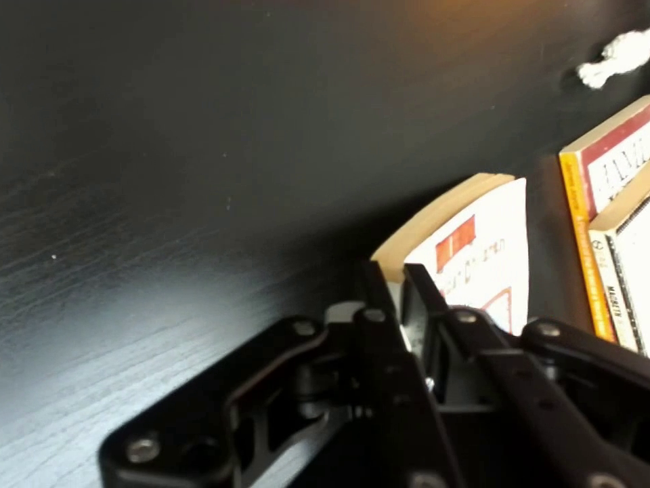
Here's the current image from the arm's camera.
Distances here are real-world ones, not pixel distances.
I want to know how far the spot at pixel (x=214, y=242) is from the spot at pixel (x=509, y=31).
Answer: It's about 20.2 centimetres.
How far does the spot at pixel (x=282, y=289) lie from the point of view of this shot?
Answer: It's about 20.8 centimetres away.
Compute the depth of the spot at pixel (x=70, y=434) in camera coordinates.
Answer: I'd estimate 16.6 centimetres.
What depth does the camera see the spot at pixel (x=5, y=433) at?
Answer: Roughly 15.5 centimetres from the viewpoint.
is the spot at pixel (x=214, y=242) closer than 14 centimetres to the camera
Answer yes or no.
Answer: No.
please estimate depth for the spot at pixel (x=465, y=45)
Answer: The spot at pixel (x=465, y=45) sits about 25.8 centimetres away.
